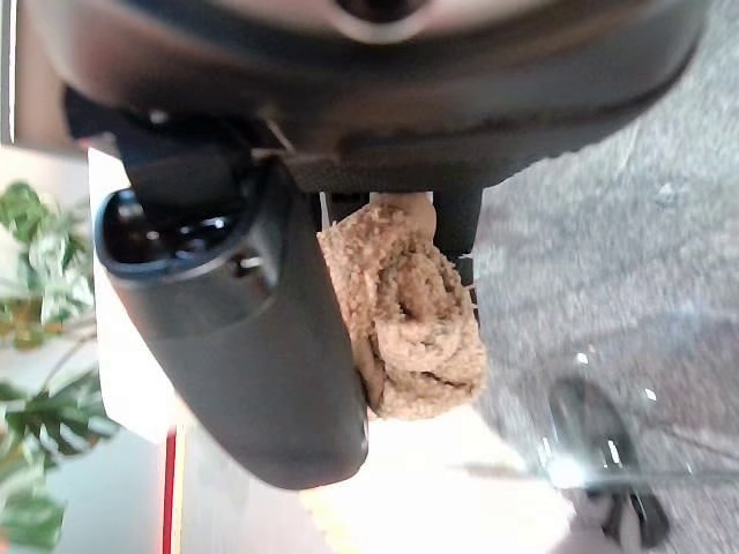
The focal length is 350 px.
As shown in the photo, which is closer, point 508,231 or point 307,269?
point 307,269

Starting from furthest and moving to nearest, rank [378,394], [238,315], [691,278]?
1. [691,278]
2. [378,394]
3. [238,315]

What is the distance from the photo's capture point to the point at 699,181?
40.1 cm

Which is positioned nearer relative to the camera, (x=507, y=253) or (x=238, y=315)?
(x=238, y=315)

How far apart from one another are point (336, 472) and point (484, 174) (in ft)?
0.25

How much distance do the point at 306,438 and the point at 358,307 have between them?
0.102 feet

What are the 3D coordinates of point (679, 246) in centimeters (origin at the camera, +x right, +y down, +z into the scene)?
(37.7, -4.7, 41.6)

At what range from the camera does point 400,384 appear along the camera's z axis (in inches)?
3.25

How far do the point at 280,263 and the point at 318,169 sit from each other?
24 millimetres

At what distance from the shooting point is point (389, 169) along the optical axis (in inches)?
2.75

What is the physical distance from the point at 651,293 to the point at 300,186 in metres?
0.52

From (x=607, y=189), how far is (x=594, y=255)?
8.7 centimetres

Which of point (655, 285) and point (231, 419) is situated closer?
point (231, 419)

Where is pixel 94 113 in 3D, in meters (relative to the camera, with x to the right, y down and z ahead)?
(-0.041, -0.026, 0.053)

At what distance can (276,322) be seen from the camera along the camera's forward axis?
6.1 centimetres

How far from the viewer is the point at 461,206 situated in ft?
0.32

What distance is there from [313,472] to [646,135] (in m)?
0.55

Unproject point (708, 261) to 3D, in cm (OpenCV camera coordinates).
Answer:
(39.6, -2.8, 39.8)

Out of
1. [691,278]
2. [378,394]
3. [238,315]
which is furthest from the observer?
[691,278]

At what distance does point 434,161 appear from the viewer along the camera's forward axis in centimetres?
6.6

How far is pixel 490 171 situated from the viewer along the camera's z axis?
70mm

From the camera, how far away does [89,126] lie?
5.3 cm

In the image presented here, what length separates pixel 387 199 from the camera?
8.3 centimetres
